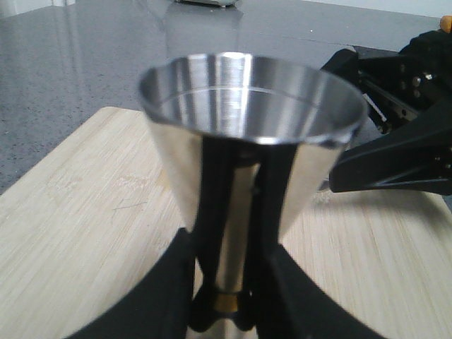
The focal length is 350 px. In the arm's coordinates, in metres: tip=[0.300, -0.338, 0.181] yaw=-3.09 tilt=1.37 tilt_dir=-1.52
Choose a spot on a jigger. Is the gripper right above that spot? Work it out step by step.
Jigger: pixel (251, 130)
Where the gripper would land: (225, 254)
Gap right in the picture ~ 0.004 m
Gap up in the picture ~ -0.002 m
Picture right, in the arm's axes = (cos(yaw), sin(yaw)) = (cos(-3.09), sin(-3.09)) = (-0.999, -0.052)
Picture up, in the arm's axes = (-sin(yaw), cos(yaw)) = (0.052, -0.999)
Move = gap right * picture right + gap up * picture up = 0.004 * (-0.999, -0.052) + (-0.002) * (0.052, -0.999) = (-0.004, 0.002) m
Goal = tip + move = (0.300, -0.338) + (-0.004, 0.002) = (0.296, -0.336) m
Distance to move = sqrt((-0.004)**2 + 0.002**2) = 0.004 m
Lined up (within 0.02 m)? 0.004 < 0.02, so yes
